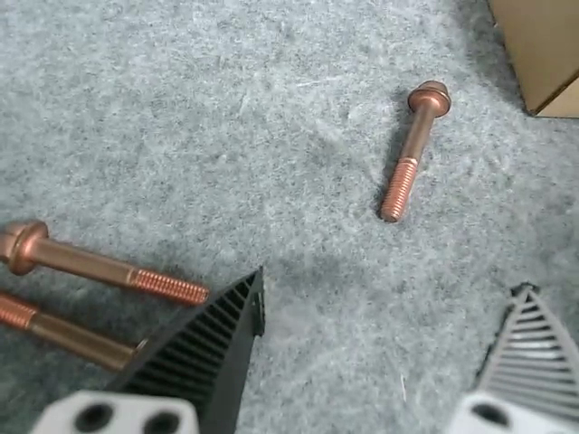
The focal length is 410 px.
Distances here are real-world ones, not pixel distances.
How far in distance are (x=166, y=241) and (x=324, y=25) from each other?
147mm

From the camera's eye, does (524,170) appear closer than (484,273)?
No

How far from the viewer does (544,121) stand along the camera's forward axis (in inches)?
8.65

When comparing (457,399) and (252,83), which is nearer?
(457,399)

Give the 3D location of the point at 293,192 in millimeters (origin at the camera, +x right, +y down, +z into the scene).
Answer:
(2, -11, 181)

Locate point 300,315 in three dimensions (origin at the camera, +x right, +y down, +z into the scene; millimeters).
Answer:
(4, 39, 161)

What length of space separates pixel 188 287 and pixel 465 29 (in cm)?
21.5

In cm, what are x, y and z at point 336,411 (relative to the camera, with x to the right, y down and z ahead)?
(1.7, 7.1, 14.9)

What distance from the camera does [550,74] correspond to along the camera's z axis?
20.5 cm

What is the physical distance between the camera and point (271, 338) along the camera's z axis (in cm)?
15.6

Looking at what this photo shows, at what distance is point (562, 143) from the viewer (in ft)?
0.706

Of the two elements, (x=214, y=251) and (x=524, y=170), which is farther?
(x=524, y=170)

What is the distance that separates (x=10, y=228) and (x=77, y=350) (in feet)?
0.163

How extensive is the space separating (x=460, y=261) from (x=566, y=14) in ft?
0.428

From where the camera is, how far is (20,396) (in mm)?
136

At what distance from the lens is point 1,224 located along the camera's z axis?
0.158 meters

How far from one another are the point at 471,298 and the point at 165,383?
5.35 inches

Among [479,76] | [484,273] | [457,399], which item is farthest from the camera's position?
[479,76]

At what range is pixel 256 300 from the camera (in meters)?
0.119

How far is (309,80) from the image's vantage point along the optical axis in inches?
8.20

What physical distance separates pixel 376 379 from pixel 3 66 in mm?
211

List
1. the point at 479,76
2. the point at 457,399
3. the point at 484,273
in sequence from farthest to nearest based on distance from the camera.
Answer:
the point at 479,76 > the point at 484,273 > the point at 457,399

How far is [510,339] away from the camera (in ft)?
0.295
